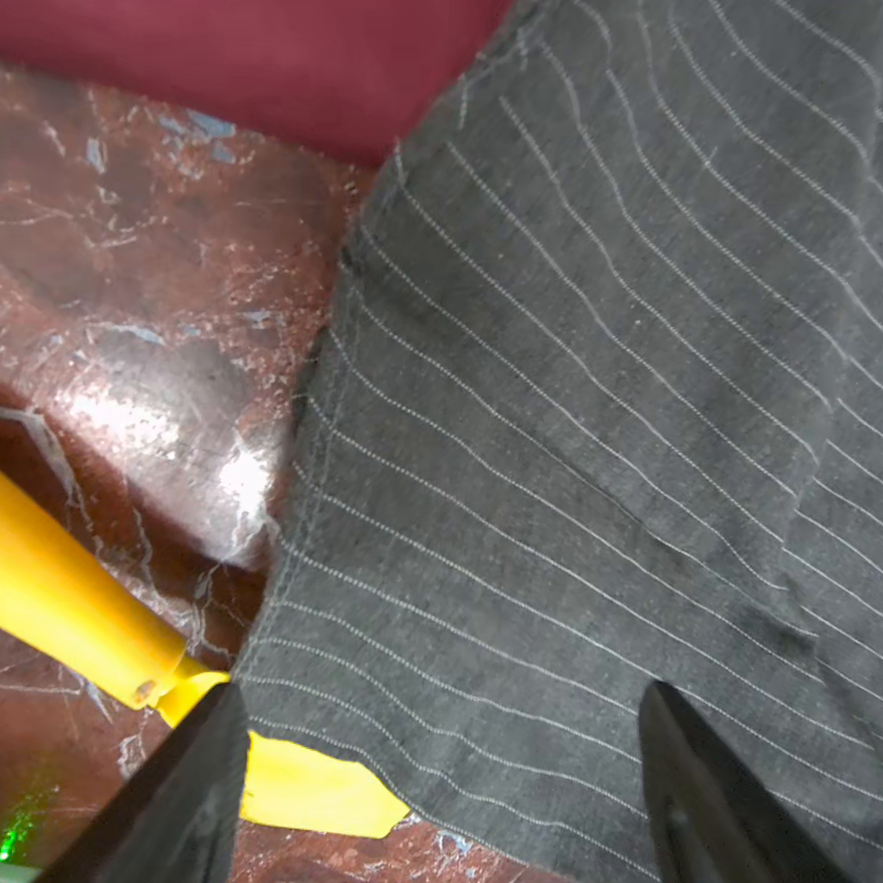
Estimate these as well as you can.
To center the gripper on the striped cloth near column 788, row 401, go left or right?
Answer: Should be right.
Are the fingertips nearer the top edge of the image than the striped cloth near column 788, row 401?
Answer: No.
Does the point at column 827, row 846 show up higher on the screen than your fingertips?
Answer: No.
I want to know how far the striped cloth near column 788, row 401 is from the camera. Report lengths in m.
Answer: The striped cloth near column 788, row 401 sits about 0.153 m away.
